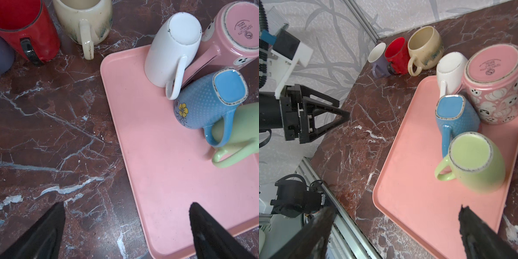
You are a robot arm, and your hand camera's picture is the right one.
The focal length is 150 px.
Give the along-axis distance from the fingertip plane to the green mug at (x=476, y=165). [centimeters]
9.3

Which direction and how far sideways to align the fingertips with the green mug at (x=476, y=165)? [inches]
right by 4.5

